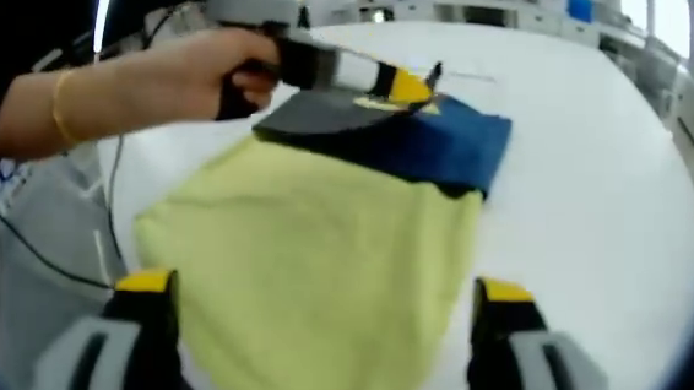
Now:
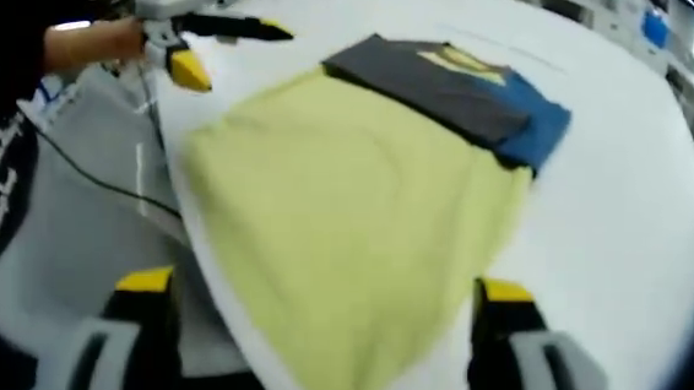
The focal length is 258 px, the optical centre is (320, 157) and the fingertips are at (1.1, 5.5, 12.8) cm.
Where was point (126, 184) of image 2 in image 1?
[90, 273]
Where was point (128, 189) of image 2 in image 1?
[93, 278]
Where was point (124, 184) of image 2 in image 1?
[87, 273]
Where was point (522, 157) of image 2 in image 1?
[469, 181]
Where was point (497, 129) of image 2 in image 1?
[437, 160]
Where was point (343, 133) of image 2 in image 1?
[283, 199]
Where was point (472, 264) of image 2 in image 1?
[437, 302]
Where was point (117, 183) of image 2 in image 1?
[80, 272]
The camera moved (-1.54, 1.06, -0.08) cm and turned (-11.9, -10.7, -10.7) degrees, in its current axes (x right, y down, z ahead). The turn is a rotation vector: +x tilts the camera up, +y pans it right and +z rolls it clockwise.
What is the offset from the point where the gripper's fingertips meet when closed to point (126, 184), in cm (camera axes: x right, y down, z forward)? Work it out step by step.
In image 1: (90, 273)
Lens distortion: too large to triangulate
Depth: about 23.8 cm
Right of the camera: about -22.7 cm
Down from the camera: about 3.2 cm
Offset = (right, down, depth) - fingertips = (-22.7, 3.2, 23.8) - (1.1, 5.5, 12.8) = (-23.8, -2.3, 11.0) cm
Is that point where the fingertips would close? no
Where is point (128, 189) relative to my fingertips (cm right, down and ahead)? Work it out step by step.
In image 1: (93, 278)
Lens distortion: too large to triangulate
Depth: about 23.4 cm
Right of the camera: about -22.1 cm
Down from the camera: about 3.7 cm
Offset = (right, down, depth) - fingertips = (-22.1, 3.7, 23.4) - (1.1, 5.5, 12.8) = (-23.2, -1.8, 10.6) cm
Is that point where the fingertips would close? no
